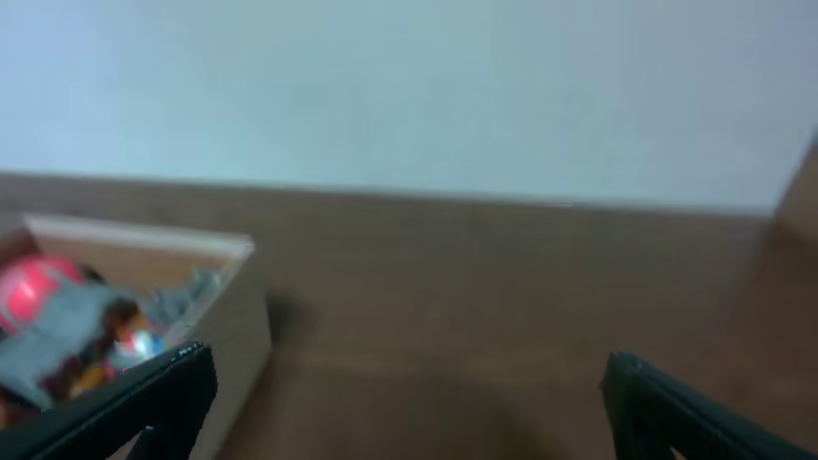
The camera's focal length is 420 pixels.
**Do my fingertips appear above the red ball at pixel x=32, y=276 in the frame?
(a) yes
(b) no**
b

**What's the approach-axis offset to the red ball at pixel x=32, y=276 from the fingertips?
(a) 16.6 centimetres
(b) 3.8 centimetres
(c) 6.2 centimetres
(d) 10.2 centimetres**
a

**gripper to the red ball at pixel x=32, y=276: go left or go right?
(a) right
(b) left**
b

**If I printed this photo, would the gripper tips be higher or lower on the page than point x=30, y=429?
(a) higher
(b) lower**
a

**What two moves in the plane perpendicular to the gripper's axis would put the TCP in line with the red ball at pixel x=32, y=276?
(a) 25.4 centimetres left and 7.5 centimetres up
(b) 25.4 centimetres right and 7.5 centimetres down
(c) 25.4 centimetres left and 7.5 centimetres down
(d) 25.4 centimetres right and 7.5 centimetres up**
c

